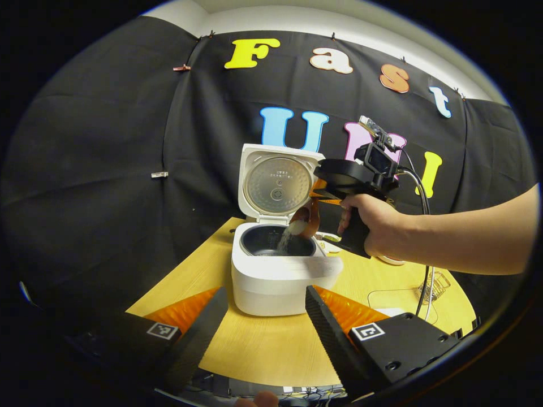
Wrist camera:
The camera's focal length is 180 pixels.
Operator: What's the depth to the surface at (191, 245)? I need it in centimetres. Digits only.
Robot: 98
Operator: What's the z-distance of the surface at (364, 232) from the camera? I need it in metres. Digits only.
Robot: 0.22
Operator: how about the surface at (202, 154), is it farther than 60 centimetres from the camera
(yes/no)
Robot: Yes.
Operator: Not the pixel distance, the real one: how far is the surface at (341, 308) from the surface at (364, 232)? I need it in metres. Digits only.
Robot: 0.15
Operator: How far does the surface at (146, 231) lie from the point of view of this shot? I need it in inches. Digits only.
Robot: 30
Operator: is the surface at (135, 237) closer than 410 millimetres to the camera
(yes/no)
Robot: No.
